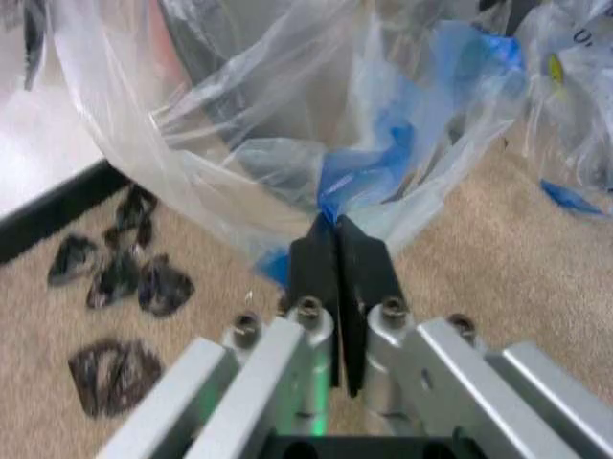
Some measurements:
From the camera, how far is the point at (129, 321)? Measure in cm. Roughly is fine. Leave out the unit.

41

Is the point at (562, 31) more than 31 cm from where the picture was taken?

Yes.

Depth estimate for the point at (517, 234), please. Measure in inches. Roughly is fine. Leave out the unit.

21

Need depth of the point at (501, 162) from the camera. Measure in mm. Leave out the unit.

610

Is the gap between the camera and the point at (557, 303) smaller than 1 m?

Yes.

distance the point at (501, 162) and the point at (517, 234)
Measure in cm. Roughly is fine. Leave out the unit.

14

